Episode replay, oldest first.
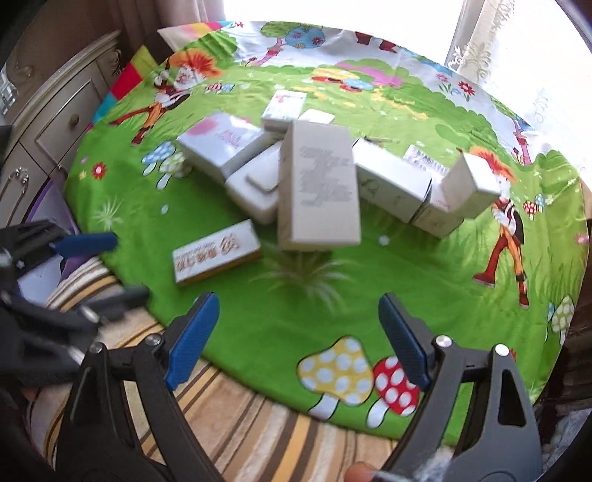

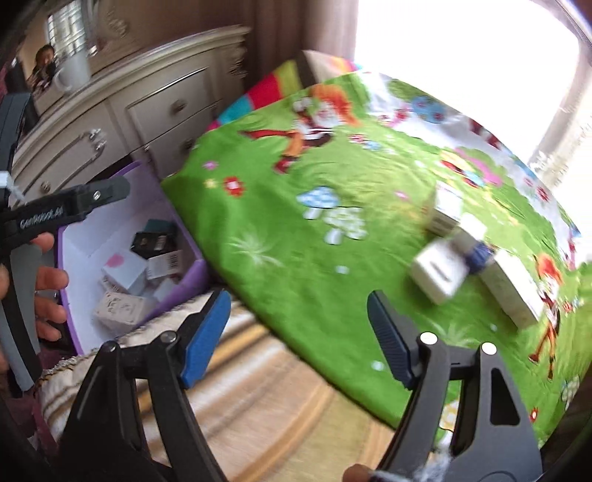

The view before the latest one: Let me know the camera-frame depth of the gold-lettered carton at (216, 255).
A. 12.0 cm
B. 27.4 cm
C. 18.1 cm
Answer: C.
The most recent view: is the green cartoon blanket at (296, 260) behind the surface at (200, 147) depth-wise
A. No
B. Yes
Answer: A.
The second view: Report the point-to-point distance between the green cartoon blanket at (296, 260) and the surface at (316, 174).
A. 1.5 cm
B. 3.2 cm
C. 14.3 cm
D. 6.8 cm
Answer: C.
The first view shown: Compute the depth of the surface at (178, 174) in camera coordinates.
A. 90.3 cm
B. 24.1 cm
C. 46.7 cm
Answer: B.
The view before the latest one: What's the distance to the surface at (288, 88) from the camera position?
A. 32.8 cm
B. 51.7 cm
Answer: A.
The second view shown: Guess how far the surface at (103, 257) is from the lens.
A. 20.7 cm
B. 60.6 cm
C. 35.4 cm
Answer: C.
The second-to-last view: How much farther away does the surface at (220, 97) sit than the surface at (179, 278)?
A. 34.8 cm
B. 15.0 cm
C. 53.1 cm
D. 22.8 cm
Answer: B.
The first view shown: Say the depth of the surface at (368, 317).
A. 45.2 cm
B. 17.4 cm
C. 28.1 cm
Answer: B.
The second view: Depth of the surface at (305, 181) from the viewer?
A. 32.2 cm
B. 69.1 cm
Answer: A.
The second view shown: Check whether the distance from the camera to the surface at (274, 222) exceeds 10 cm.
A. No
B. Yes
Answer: B.
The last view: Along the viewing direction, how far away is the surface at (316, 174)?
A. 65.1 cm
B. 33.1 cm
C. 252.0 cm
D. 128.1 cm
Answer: B.
